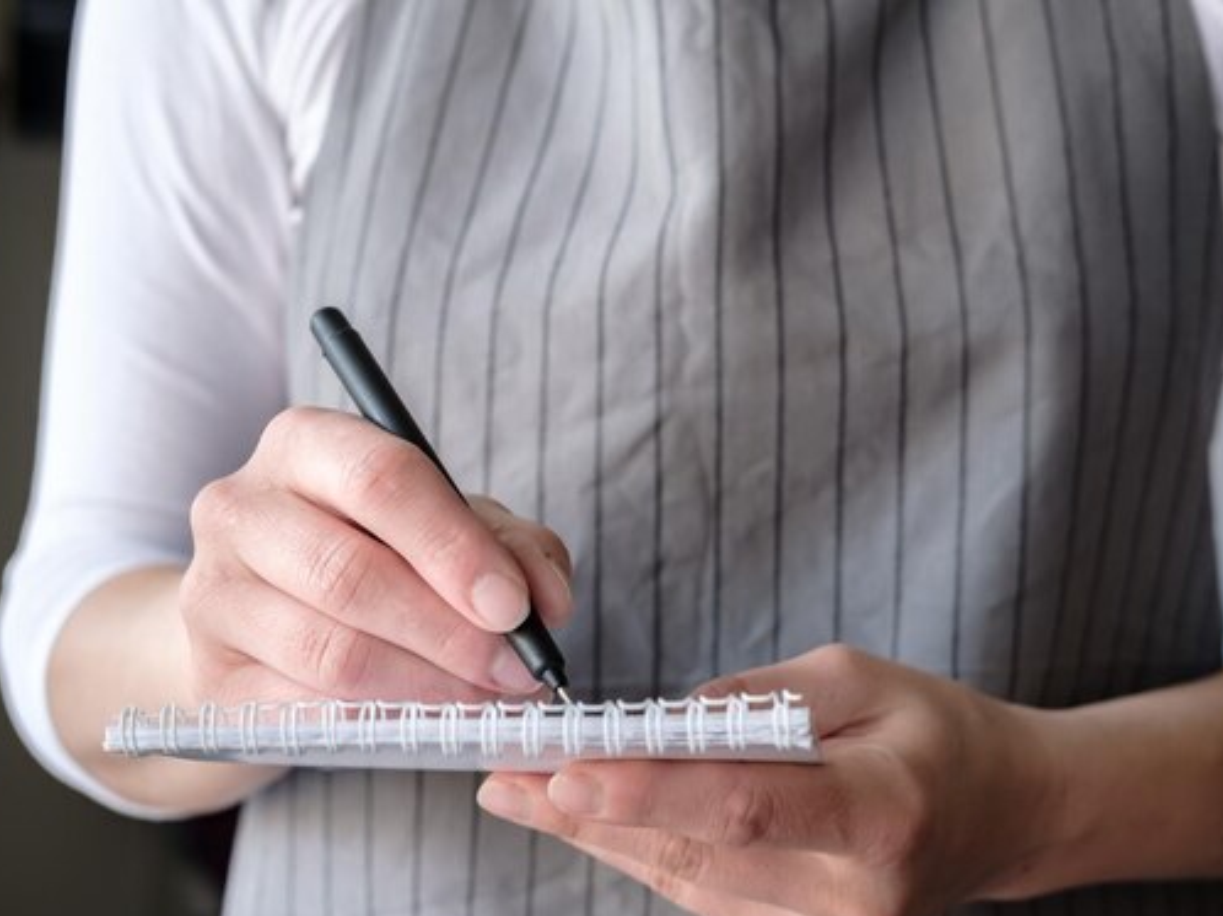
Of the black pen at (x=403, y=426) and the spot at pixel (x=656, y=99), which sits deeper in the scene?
The spot at pixel (x=656, y=99)
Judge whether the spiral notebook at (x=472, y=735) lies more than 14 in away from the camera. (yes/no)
Yes
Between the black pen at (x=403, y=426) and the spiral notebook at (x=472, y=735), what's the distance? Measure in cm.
11.9 cm
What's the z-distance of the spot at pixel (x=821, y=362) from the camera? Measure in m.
0.833 m
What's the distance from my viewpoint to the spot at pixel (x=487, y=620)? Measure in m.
0.696 m
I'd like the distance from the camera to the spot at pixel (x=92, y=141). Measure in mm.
894 mm
